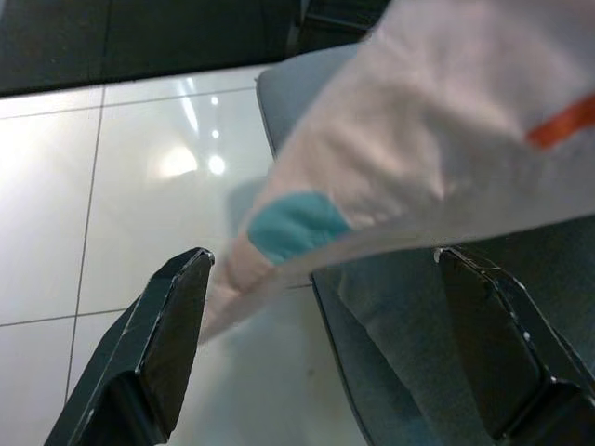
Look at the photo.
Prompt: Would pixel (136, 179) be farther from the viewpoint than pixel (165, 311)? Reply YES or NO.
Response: YES.

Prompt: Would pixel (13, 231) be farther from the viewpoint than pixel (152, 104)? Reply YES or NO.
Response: NO.

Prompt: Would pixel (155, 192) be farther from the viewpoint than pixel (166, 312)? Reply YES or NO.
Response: YES.

